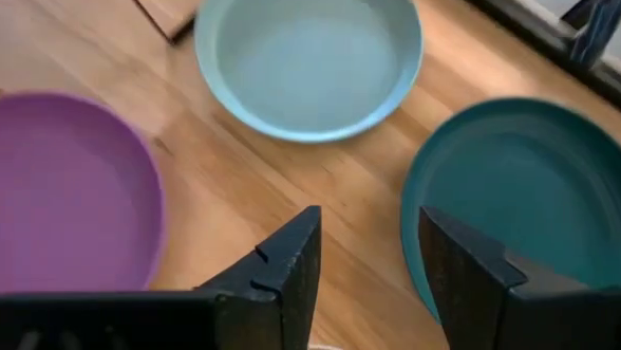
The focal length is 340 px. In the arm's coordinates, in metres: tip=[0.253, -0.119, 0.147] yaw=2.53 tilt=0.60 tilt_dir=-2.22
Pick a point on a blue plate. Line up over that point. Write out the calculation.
Blue plate: pixel (307, 34)
Going straight down, the gripper lands at: (350, 233)
Error right in the picture ≈ -0.037 m
Error up in the picture ≈ 0.169 m
Picture right, in the arm's axes = (cos(yaw), sin(yaw)) = (cos(2.53), sin(2.53)) = (-0.819, 0.574)
Picture up, in the arm's axes = (-sin(yaw), cos(yaw)) = (-0.574, -0.819)
Move = error right × picture right + error up × picture up = -0.037 × (-0.819, 0.574) + 0.169 × (-0.574, -0.819) = (-0.067, -0.160) m
New position = tip + move = (0.253, -0.119) + (-0.067, -0.160) = (0.186, -0.279) m
Length of the move = √((-0.067)² + (-0.160)²) = 0.173 m
Already lined up (within 0.02 m)? 0.173 ≥ 0.02, so no
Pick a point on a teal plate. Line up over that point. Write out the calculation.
Teal plate: pixel (521, 169)
Going straight down, the gripper lands at: (350, 233)
Error right in the picture ≈ 0.140 m
Error up in the picture ≈ 0.051 m
Picture right, in the arm's axes = (cos(yaw), sin(yaw)) = (cos(2.53), sin(2.53)) = (-0.819, 0.574)
Picture up, in the arm's axes = (-sin(yaw), cos(yaw)) = (-0.574, -0.819)
Move = error right × picture right + error up × picture up = 0.140 × (-0.819, 0.574) + 0.051 × (-0.574, -0.819) = (-0.144, 0.039) m
New position = tip + move = (0.253, -0.119) + (-0.144, 0.039) = (0.109, -0.080) m
Length of the move = √((-0.144)² + 0.039²) = 0.149 m
Already lined up (within 0.02 m)? 0.149 ≥ 0.02, so no
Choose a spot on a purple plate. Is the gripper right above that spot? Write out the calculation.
Purple plate: pixel (79, 192)
Going straight down, the gripper lands at: (350, 233)
Error right in the picture ≈ -0.208 m
Error up in the picture ≈ 0.029 m
Picture right, in the arm's axes = (cos(yaw), sin(yaw)) = (cos(2.53), sin(2.53)) = (-0.819, 0.574)
Picture up, in the arm's axes = (-sin(yaw), cos(yaw)) = (-0.574, -0.819)
Move = error right × picture right + error up × picture up = -0.208 × (-0.819, 0.574) + 0.029 × (-0.574, -0.819) = (0.154, -0.143) m
New position = tip + move = (0.253, -0.119) + (0.154, -0.143) = (0.407, -0.262) m
Length of the move = √(0.154² + (-0.143)²) = 0.210 m
Lined up (within 0.02 m)? 0.210 ≥ 0.02, so no
